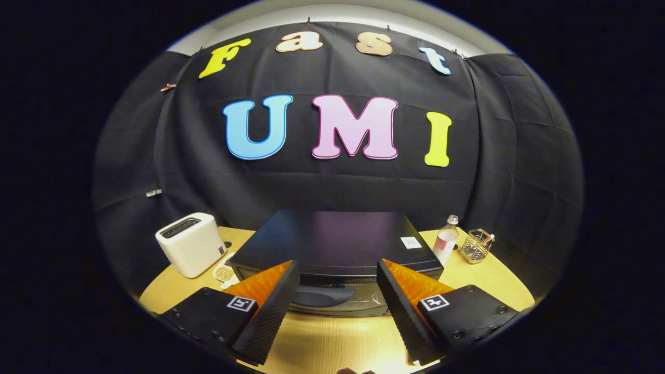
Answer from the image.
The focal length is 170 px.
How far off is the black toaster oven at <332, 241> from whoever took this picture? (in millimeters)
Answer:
270
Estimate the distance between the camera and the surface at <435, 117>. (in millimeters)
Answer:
640
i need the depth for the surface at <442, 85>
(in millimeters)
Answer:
589
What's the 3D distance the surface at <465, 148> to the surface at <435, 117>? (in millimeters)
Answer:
271
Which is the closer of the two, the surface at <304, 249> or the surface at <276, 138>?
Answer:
surface at <304, 249>
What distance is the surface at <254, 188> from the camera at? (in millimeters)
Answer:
660
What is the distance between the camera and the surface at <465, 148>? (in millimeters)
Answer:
699
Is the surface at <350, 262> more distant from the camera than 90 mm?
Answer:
yes
